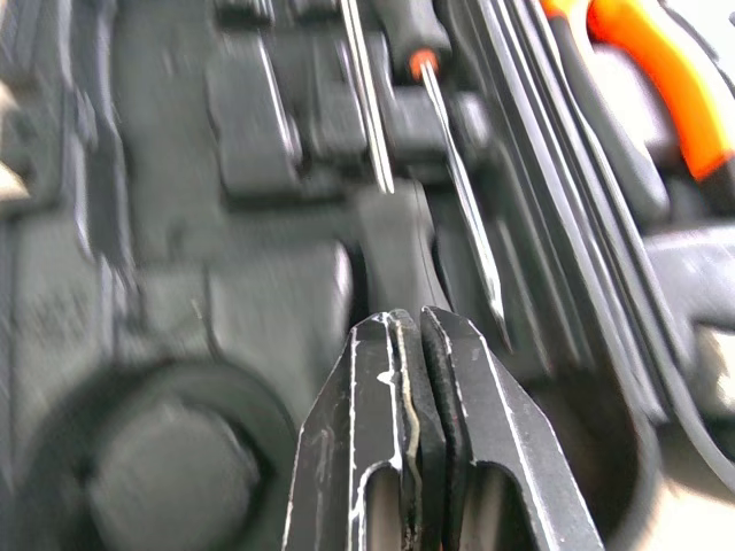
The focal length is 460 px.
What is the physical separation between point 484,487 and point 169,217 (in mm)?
104

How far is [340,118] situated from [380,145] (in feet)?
0.046

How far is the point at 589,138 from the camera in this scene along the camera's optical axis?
123 mm

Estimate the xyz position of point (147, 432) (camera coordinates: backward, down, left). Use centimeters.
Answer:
(-9.8, 3.4, 4.7)

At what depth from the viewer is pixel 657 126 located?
13.4 cm

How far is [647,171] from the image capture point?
4.89 inches

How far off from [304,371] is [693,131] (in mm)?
130

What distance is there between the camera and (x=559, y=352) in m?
0.110

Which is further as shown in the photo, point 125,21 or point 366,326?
point 125,21

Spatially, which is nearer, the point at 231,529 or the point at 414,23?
the point at 231,529

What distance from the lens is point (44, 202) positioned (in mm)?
108

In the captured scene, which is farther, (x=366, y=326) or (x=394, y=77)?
(x=394, y=77)

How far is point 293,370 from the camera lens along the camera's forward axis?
101 millimetres

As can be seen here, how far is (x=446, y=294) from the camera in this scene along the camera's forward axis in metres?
0.116

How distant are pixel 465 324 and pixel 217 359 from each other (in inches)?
2.25

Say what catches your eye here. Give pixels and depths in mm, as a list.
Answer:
- screwdriver shaft [467, 207]: 123 mm

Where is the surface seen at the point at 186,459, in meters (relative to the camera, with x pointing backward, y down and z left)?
(-0.096, 0.039, 0.038)

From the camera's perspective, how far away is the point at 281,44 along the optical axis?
141 mm
